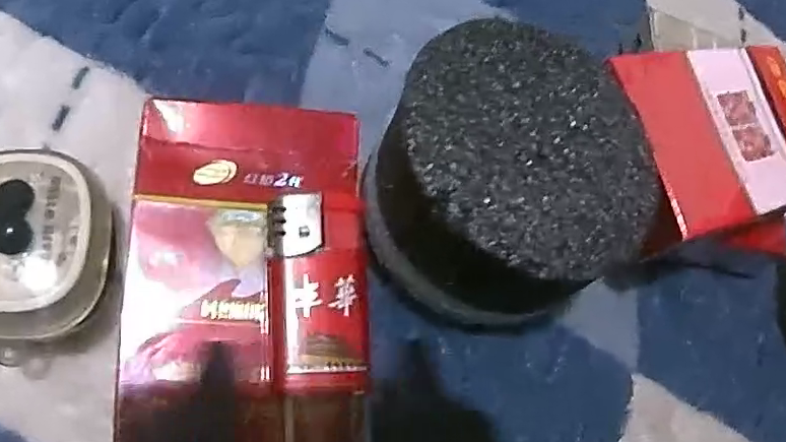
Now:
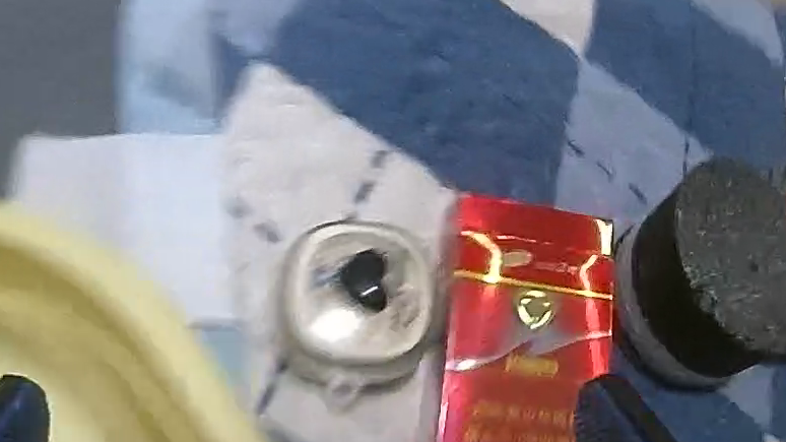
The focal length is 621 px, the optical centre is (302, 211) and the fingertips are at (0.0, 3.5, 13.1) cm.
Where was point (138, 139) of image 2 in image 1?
out of view
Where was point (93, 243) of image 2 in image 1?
out of view
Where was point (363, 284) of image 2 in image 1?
[1, 222]
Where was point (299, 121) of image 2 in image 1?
out of view
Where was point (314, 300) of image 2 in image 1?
out of view
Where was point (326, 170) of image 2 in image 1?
[23, 99]
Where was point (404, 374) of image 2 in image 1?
[76, 329]
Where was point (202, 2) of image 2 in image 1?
out of view
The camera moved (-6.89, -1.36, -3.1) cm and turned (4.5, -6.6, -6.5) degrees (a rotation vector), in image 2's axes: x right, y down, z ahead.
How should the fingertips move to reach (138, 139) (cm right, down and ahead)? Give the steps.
In image 1: out of view, so can't triangulate
Depth by eye ≈ 21.3 cm
Right of the camera ≈ -5.8 cm
Down from the camera ≈ -2.5 cm
From the fingertips = (right, down, depth) − fingertips = (-5.8, -2.5, 21.3) − (0.0, 3.5, 13.1) = (-5.8, -6.0, 8.2) cm
Would closing now pinch that exact spot? no
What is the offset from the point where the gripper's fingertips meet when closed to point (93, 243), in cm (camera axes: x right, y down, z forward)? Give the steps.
In image 1: out of view, so can't triangulate
Depth by eye ≈ 16.7 cm
Right of the camera ≈ -5.8 cm
Down from the camera ≈ 0.9 cm
From the fingertips = (right, down, depth) − fingertips = (-5.8, 0.9, 16.7) − (0.0, 3.5, 13.1) = (-5.8, -2.6, 3.6) cm
Would closing now pinch that exact spot? no
